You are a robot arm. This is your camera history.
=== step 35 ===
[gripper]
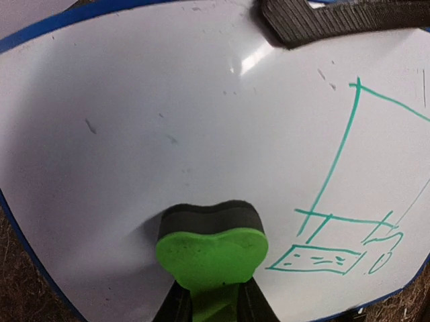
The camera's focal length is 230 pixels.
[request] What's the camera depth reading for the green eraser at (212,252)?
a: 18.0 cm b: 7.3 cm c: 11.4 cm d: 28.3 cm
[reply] b
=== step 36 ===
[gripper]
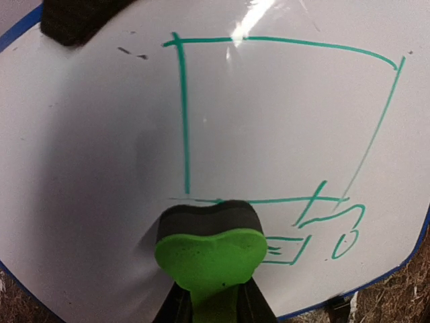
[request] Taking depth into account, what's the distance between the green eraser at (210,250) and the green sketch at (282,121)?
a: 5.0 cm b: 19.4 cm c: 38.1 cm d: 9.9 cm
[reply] a
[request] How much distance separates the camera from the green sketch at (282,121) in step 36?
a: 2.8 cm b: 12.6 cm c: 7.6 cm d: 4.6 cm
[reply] c
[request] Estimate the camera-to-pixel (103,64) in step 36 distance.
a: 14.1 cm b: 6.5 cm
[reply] b
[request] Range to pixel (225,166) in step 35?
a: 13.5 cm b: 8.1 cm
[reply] b
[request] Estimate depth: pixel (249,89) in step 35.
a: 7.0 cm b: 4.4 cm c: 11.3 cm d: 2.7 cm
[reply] a
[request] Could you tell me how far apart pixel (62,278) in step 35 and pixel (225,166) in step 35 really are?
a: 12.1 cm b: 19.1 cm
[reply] a
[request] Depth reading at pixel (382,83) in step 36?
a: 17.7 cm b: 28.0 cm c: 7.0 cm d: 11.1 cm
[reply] c
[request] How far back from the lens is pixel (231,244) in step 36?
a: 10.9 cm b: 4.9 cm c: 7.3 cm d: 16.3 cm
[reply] c
